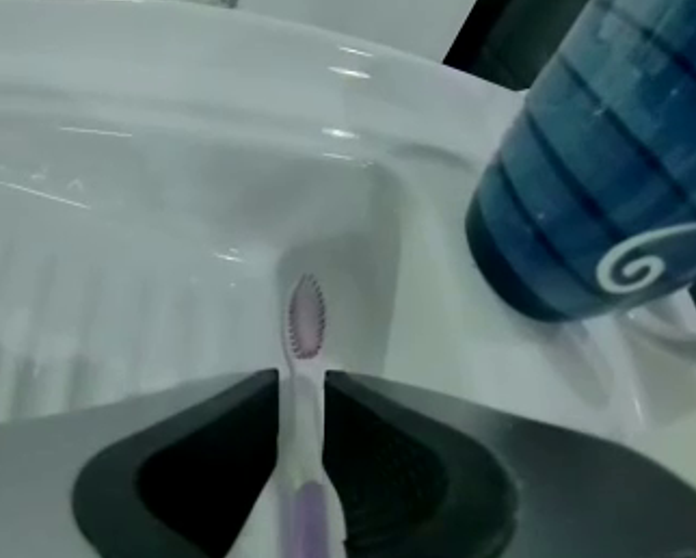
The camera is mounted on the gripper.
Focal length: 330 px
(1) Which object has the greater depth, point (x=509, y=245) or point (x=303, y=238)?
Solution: Point (x=303, y=238)
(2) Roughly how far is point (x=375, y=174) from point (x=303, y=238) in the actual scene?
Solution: 1.5 inches
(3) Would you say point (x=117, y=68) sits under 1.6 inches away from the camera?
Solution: No
